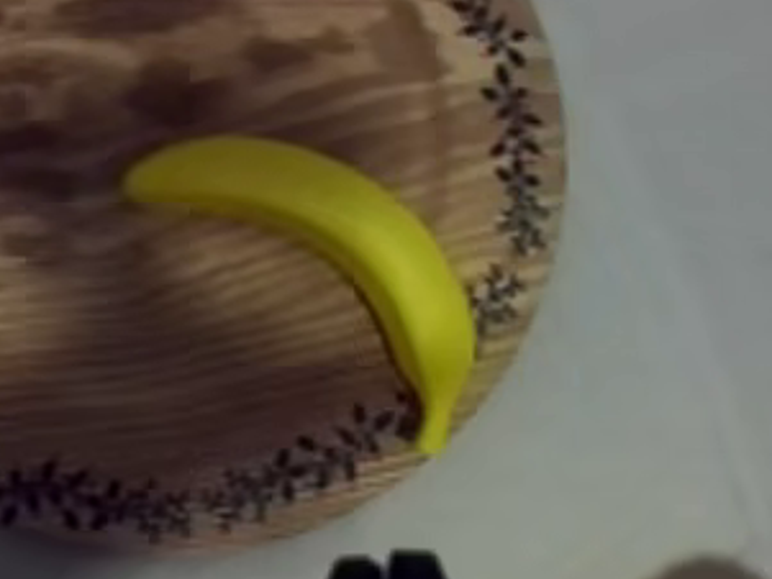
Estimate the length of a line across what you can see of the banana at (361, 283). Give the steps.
Actual size ≈ 12.4 cm
Opposite edges: (199, 141), (467, 376)
Apparent size = √((467 - 199)² + (376 - 141)²) = 356 px
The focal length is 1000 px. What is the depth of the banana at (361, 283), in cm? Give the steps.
Depth = focal length × actual size / apparent size = 1000 × 12.4 / 356 = 34.8 cm
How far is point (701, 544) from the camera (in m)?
0.42
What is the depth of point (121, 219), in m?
0.34
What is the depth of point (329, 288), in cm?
36.6
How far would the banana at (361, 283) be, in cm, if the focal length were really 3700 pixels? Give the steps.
Depth = focal length × actual size / apparent size = 3700 × 12.4 / 356 = 128.9 cm
